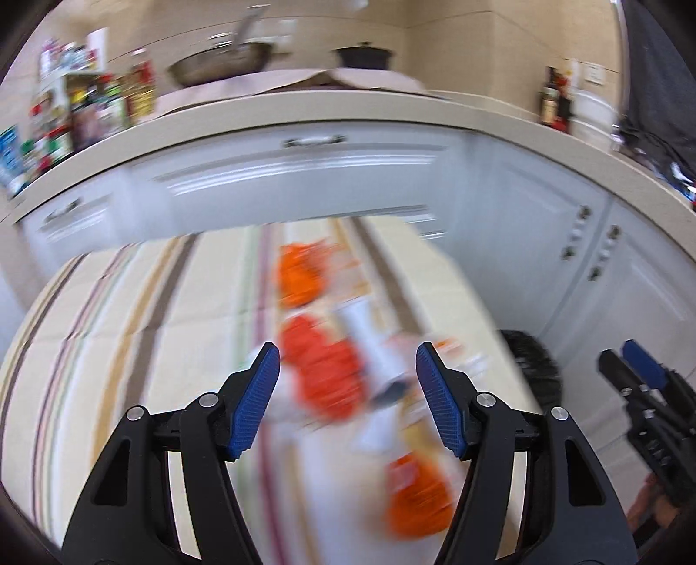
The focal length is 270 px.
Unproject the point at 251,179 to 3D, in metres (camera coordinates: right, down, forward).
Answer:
(-0.196, -0.204, 0.487)

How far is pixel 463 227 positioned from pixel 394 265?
1.606ft

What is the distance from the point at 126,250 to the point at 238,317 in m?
0.342

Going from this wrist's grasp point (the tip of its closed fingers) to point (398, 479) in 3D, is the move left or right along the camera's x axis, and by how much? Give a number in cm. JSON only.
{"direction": "right", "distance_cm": 3.1}

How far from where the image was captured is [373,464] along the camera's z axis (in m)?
0.161

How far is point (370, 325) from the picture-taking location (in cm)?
22.7

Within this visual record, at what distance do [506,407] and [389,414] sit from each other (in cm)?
13.8

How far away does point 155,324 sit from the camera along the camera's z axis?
254 mm

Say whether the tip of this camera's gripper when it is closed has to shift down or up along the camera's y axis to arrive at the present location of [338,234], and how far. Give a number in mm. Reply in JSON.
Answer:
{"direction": "up", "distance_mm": 107}

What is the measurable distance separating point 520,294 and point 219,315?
633 mm

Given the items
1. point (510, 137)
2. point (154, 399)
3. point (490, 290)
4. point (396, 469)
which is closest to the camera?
point (396, 469)

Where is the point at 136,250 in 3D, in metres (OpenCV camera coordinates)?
(-0.393, -0.057, 0.381)

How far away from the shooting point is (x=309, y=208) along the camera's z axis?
57.2 centimetres

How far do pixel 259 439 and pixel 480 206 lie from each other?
0.703 metres

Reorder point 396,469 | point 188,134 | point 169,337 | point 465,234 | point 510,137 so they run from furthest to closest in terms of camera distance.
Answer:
point 465,234, point 510,137, point 188,134, point 169,337, point 396,469

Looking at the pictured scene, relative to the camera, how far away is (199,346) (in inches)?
9.36

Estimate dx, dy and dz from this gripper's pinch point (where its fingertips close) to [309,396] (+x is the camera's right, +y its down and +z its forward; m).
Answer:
(-0.027, 0.044, 0.041)

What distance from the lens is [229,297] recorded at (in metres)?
0.295

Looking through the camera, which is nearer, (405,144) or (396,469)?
(396,469)

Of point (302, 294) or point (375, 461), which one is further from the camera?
point (302, 294)

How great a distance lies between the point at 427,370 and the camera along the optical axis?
10.1cm

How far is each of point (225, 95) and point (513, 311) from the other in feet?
2.805

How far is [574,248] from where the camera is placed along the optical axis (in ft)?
1.276

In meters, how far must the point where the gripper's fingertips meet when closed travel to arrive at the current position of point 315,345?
0.067

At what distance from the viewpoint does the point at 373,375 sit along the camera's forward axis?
0.185m

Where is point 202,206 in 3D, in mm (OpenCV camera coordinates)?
(-303, -155, 481)

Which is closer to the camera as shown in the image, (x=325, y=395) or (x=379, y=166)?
(x=325, y=395)
